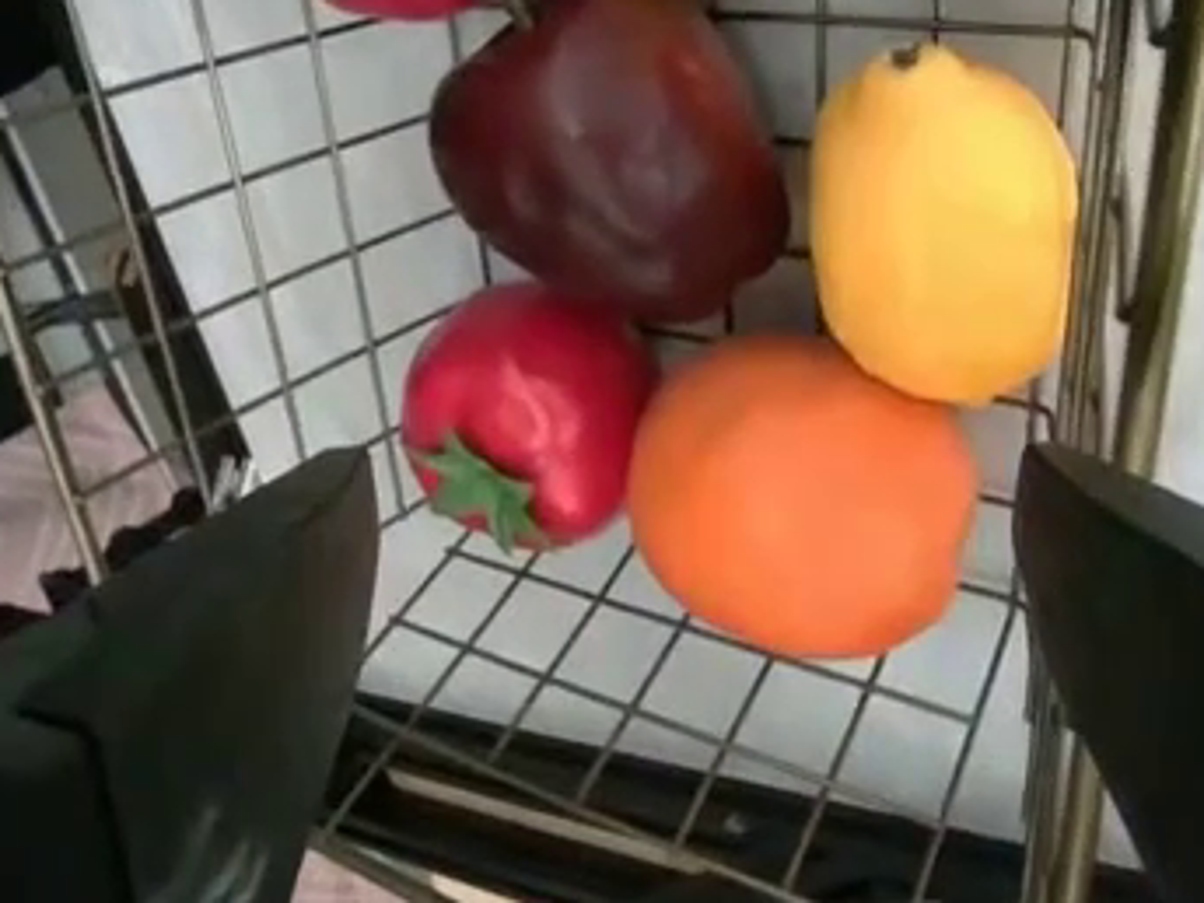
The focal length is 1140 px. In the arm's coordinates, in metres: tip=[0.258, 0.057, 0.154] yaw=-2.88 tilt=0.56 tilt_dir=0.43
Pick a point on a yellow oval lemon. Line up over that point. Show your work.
Yellow oval lemon: at (939, 148)
Spot straight below the gripper: (1004, 172)
Error right in the picture ≈ -0.012 m
Error up in the picture ≈ 0.003 m
Picture right, in the arm's axes = (cos(yaw), sin(yaw)) = (cos(-2.88), sin(-2.88)) = (-0.966, -0.259)
Picture up, in the arm's axes = (-sin(yaw), cos(yaw)) = (0.259, -0.966)
Move = error right × picture right + error up × picture up = -0.012 × (-0.966, -0.259) + 0.003 × (0.259, -0.966) = (0.012, 0.000) m
Goal = tip + move = (0.258, 0.057) + (0.012, 0.000) = (0.270, 0.057) m
Length of the move = √(0.012² + 0.000²) = 0.012 m
Lined up already (within 0.02 m)? 0.012 < 0.02, so yes
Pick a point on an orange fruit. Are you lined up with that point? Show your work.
Orange fruit: at (806, 481)
Spot straight below the gripper: (1004, 172)
Error right in the picture ≈ -0.026 m
Error up in the picture ≈ -0.066 m
Picture right, in the arm's axes = (cos(yaw), sin(yaw)) = (cos(-2.88), sin(-2.88)) = (-0.966, -0.259)
Picture up, in the arm's axes = (-sin(yaw), cos(yaw)) = (0.259, -0.966)
Move = error right × picture right + error up × picture up = -0.026 × (-0.966, -0.259) + (-0.066) × (0.259, -0.966) = (0.008, 0.070) m
Goal = tip + move = (0.258, 0.057) + (0.008, 0.070) = (0.266, 0.127) m
Length of the move = √(0.008² + 0.070²) = 0.070 m
Lined up (within 0.02 m)? 0.070 ≥ 0.02, so no
